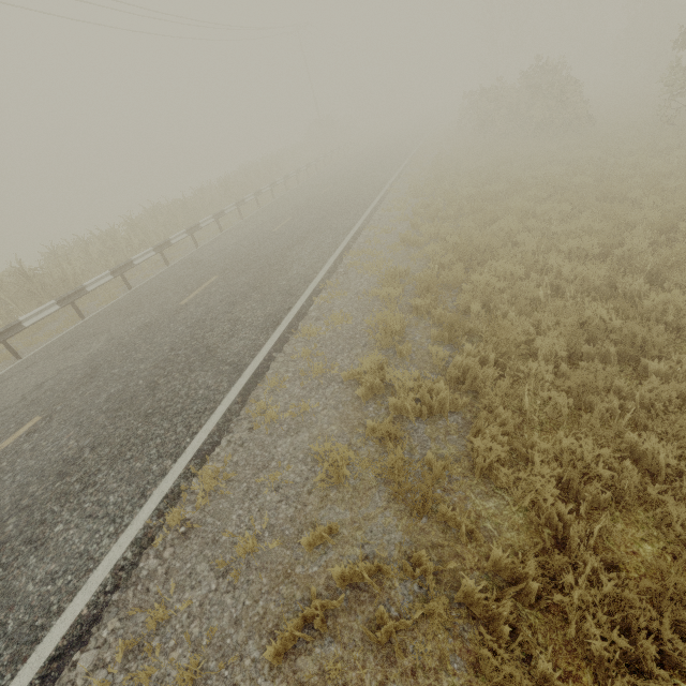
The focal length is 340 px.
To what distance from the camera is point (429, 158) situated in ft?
69.8

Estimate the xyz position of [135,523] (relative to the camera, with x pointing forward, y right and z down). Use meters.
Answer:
(4.11, -2.48, 2.16)

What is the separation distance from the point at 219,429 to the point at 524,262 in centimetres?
671

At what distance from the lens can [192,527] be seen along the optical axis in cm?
406

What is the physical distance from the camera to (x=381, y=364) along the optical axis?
5.43 metres

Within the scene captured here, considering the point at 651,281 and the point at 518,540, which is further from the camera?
the point at 651,281

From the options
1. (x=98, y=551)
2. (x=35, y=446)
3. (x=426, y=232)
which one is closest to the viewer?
(x=98, y=551)

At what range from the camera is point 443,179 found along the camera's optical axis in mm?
14500

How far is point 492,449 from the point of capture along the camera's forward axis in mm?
4191

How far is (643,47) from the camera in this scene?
100 feet

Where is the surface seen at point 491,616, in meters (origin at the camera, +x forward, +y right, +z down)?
(2.80, 1.21, 2.24)

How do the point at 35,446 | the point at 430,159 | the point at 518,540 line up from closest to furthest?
the point at 518,540
the point at 35,446
the point at 430,159

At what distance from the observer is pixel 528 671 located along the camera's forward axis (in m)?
2.64

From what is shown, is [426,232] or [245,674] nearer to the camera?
[245,674]

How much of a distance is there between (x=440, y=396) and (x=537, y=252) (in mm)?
4979

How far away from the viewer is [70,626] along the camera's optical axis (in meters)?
3.33

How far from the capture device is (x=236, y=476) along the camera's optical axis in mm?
4551

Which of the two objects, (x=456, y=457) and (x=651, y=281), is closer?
(x=456, y=457)

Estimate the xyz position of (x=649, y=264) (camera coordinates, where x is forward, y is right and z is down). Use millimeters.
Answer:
(6152, 5489, -1413)

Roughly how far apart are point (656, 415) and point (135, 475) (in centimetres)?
673

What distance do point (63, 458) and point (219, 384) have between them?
8.03 feet

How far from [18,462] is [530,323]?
27.8 feet
